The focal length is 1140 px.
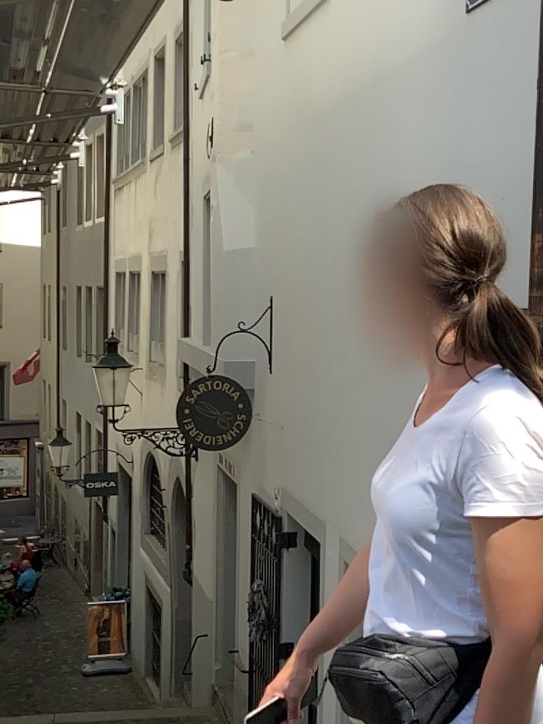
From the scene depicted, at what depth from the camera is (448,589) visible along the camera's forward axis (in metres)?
1.51

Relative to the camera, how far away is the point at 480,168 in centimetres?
441

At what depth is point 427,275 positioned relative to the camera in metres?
1.55

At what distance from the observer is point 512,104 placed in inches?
169

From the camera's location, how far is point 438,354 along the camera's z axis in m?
1.60

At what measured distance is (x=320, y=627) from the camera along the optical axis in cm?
193

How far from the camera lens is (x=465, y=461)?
147 centimetres

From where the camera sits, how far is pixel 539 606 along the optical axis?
141cm
